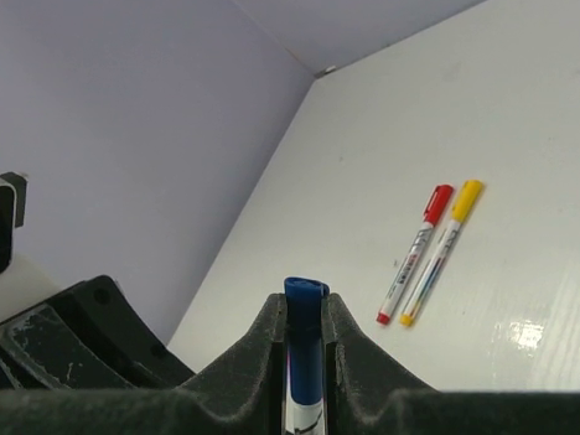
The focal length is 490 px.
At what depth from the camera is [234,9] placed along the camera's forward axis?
88.2 centimetres

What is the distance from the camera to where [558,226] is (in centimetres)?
33.6

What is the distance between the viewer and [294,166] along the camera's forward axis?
0.769 m

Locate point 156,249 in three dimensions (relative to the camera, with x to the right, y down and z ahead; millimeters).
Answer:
(-216, 53, 797)

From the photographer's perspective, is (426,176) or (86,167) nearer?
(426,176)

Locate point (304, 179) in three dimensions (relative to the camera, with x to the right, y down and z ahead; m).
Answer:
(0.021, -0.055, 0.714)

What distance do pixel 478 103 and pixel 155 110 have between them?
51.7cm

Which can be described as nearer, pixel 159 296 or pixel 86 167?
pixel 86 167

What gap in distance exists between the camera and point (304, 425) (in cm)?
15.5

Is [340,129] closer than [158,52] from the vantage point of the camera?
Yes

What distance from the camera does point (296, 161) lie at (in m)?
0.773

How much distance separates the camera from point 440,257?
0.402 m

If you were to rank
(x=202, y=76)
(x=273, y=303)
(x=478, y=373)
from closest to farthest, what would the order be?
(x=273, y=303)
(x=478, y=373)
(x=202, y=76)

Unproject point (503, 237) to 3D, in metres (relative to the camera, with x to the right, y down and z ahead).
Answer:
(0.165, 0.015, 0.368)

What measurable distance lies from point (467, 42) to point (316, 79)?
426mm

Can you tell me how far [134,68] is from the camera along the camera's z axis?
790 millimetres

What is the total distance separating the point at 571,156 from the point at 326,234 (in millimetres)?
281

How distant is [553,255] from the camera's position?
32.6 cm

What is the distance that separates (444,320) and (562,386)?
10.6cm

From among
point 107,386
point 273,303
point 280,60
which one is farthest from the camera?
point 280,60

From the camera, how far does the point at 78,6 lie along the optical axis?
752 mm

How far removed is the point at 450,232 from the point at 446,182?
7.1 cm

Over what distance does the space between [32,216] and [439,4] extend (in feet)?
2.118
